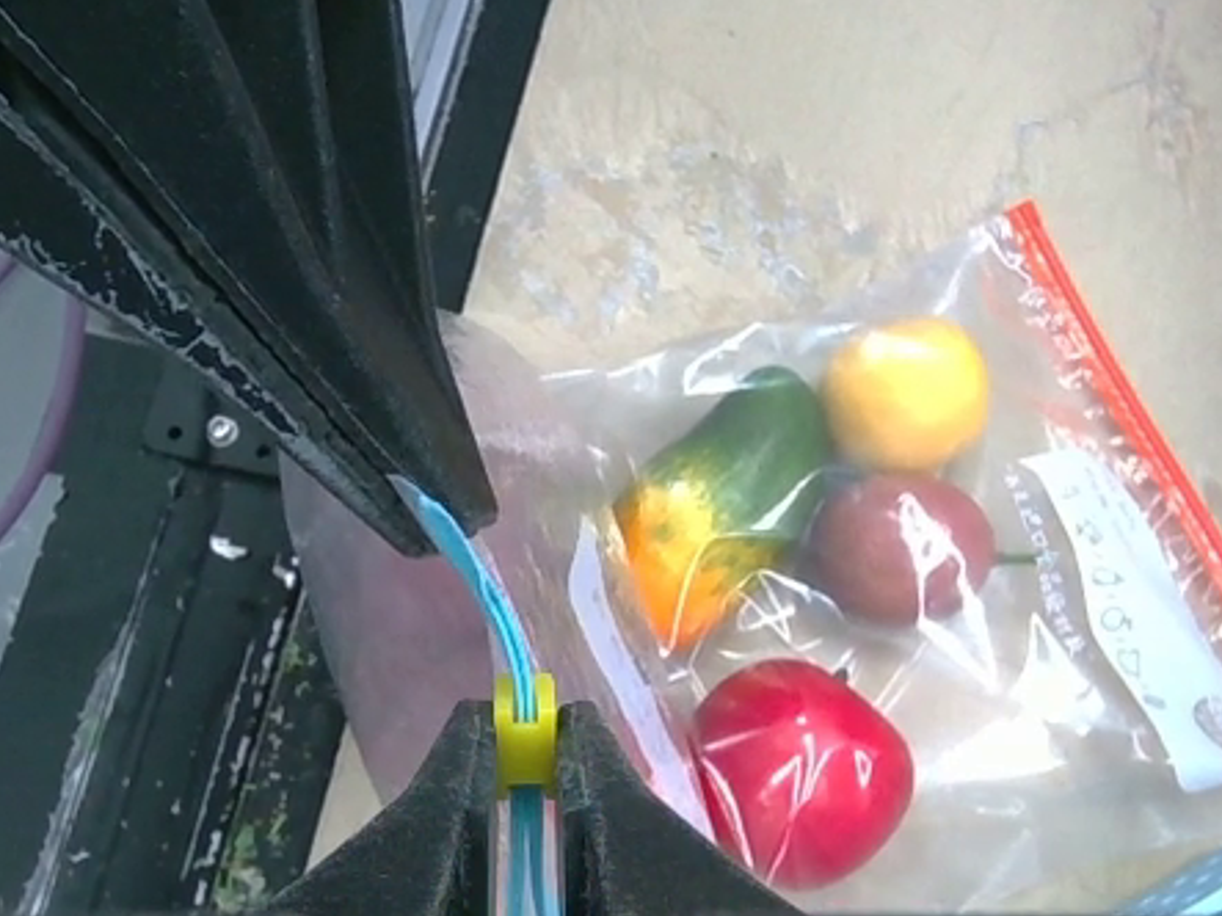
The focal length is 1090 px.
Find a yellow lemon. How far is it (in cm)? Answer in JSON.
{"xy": [908, 390], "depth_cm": 40.2}
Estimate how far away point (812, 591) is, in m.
0.405
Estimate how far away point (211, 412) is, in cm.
46.0
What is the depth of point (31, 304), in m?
0.482
